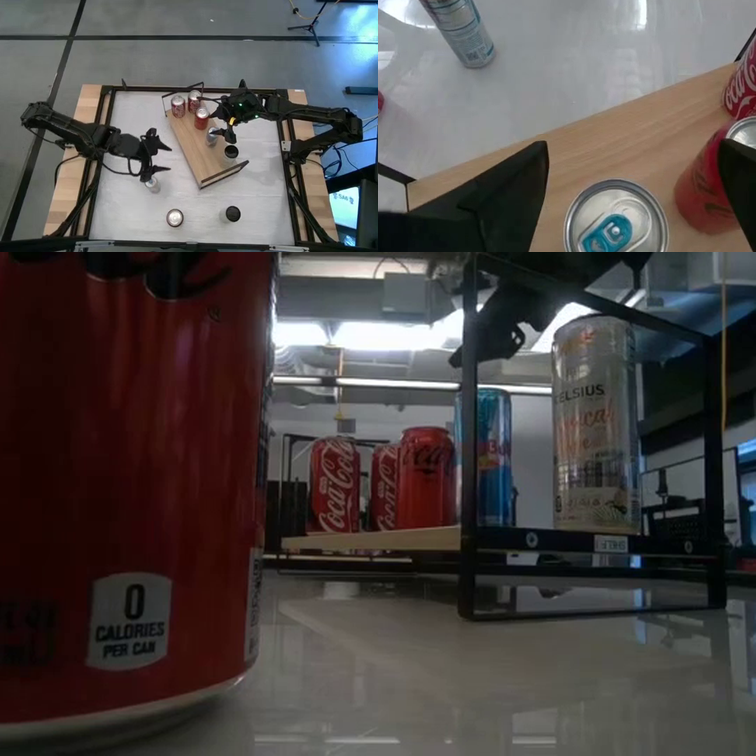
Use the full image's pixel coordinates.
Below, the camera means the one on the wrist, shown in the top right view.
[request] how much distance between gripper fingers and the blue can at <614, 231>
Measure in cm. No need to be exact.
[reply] approx. 5 centimetres
